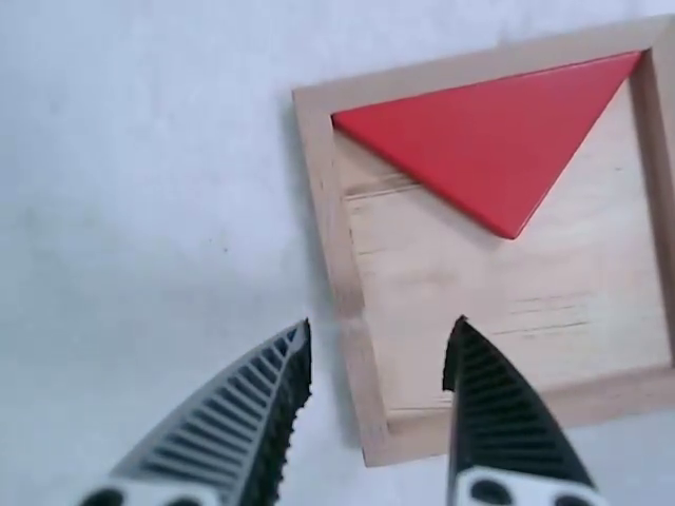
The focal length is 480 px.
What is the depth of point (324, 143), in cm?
14.3
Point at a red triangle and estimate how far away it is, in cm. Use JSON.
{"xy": [495, 136], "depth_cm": 14.5}
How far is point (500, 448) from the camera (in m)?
0.084
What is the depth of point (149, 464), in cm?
8.0
